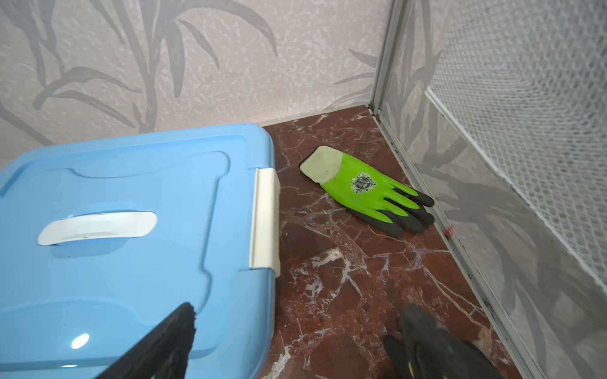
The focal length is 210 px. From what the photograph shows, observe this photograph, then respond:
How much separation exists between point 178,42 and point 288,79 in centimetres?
22.5

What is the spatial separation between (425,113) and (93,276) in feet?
1.728

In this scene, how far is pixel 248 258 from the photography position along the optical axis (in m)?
0.174

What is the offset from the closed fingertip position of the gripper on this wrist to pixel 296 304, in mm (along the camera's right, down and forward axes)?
(2, 106, 221)

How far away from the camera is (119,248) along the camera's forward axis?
0.190m

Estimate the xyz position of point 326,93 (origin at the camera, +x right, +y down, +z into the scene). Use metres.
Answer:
(0.078, -0.230, 0.540)

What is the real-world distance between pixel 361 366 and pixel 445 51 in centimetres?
45.1

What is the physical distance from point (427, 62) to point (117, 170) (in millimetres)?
504

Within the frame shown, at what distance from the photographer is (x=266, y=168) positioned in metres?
0.221

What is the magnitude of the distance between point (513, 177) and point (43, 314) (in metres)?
0.380

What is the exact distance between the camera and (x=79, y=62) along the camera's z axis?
0.401m

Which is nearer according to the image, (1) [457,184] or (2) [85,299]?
(2) [85,299]

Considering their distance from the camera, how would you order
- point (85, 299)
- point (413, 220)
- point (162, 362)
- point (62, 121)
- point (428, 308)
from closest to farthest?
point (162, 362) < point (85, 299) < point (428, 308) < point (413, 220) < point (62, 121)

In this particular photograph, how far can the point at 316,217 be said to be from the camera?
385mm

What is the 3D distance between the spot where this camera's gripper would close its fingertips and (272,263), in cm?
7.9

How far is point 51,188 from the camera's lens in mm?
239

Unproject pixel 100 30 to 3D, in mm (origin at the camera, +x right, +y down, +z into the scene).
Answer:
(-340, -263, 373)

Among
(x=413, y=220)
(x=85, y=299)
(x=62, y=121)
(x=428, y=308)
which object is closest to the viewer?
(x=85, y=299)

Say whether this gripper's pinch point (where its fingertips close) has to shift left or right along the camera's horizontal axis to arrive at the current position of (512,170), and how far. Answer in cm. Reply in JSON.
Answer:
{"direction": "right", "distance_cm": 17.2}

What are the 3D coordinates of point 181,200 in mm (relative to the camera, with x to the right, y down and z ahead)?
(-113, 9, 211)

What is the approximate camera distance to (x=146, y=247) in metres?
0.188

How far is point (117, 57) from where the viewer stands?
407mm

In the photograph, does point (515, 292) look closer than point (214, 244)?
No

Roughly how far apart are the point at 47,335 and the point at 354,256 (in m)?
0.335

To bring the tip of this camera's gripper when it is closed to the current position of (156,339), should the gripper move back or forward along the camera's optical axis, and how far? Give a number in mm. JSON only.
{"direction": "back", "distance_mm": 22}

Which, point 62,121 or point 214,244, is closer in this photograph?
point 214,244

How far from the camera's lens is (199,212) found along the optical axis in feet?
0.663
